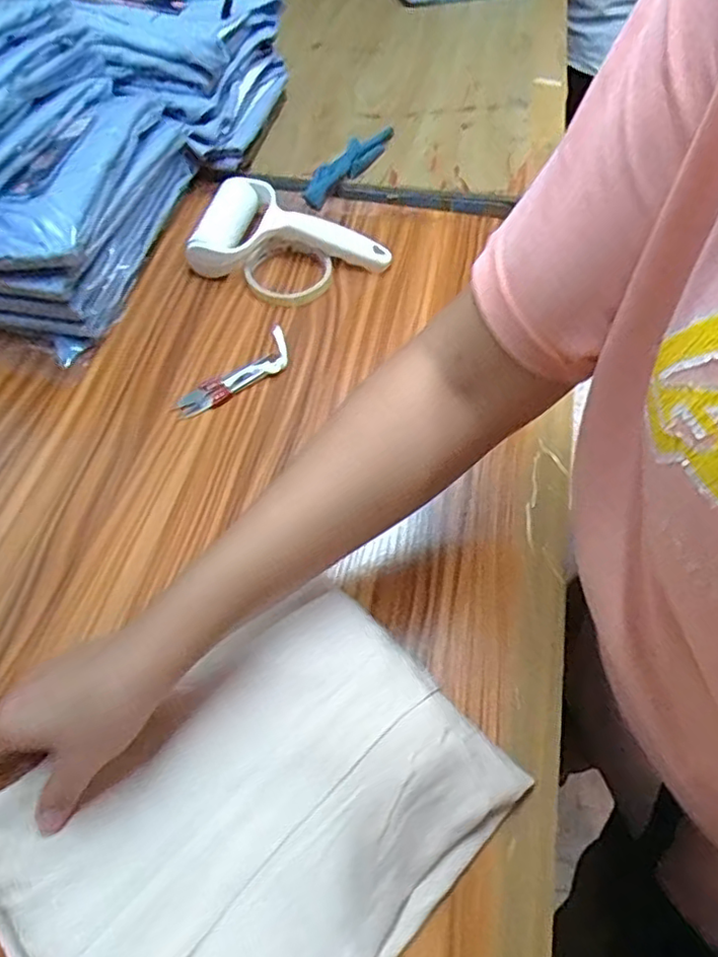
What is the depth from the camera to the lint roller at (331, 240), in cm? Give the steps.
Edge pixels: (186, 260), (388, 251)
Real size across the view ≈ 20.4 cm
Size in the image = √((388 − 186)² + (260 − 251)²) = 202 px
Focal length ≈ 610 px
Distance = focal length × real size / size in the image = 610 × 20.4 / 202 = 61.6 cm
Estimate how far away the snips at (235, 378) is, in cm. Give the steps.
Edge pixels: (180, 417), (285, 336)
Real size across the view ≈ 11.5 cm
Size in the image = √((285 − 180)² + (417 − 336)²) = 133 px
Distance = focal length × real size / size in the image = 610 × 11.5 / 133 = 52.7 cm
